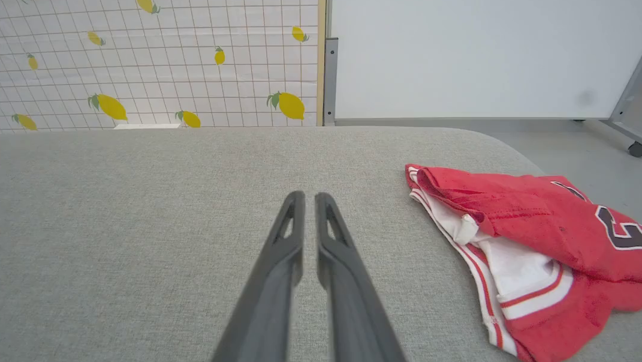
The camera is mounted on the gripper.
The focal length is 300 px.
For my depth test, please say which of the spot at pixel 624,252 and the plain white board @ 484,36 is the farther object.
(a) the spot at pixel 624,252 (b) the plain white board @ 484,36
(b)
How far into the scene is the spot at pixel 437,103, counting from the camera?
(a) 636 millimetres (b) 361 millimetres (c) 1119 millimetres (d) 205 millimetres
(c)
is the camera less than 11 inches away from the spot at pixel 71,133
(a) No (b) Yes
(a)
